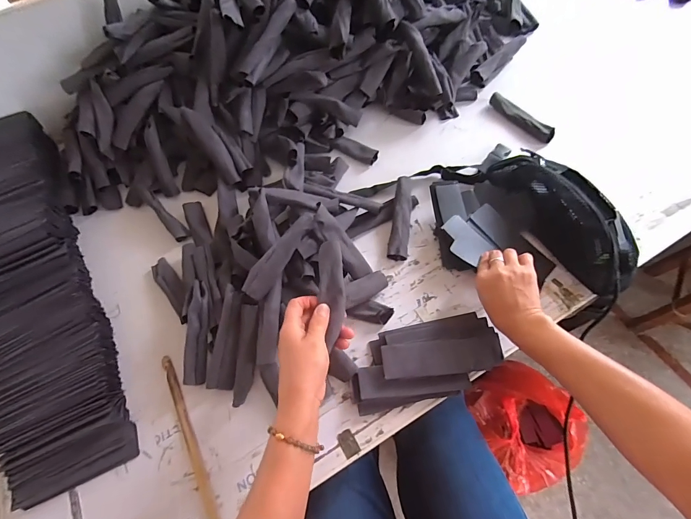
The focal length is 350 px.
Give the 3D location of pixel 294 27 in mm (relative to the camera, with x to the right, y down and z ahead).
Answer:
(-92, -417, 631)

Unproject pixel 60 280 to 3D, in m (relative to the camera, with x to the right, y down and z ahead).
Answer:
(-0.461, 0.034, 0.567)

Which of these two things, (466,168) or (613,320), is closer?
(466,168)

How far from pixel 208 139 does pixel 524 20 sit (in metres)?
0.789

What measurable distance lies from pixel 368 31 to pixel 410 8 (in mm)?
95

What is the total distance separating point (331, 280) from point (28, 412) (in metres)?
0.452

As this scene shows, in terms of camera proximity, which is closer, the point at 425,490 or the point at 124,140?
the point at 425,490

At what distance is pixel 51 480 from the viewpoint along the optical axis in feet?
1.513

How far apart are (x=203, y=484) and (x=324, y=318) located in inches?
10.86

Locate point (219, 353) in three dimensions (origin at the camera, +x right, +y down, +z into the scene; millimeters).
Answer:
(-184, 137, 509)

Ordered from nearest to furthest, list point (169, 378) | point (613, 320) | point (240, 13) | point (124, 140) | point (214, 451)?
point (214, 451)
point (169, 378)
point (240, 13)
point (124, 140)
point (613, 320)

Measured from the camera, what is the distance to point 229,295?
521mm

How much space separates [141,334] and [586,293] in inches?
27.84

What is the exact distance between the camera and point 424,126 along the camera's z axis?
749 mm

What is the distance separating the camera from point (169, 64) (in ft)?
2.056

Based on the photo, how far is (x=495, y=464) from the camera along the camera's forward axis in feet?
1.749

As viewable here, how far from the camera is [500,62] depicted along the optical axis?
0.774m

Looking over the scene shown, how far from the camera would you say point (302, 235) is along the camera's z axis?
0.538 meters

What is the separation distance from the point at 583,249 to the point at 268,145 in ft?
1.936

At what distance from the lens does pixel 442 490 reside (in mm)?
519

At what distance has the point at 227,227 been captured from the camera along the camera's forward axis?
606 millimetres

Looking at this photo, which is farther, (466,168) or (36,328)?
(466,168)

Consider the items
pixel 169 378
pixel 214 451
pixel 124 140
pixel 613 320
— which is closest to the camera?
pixel 214 451
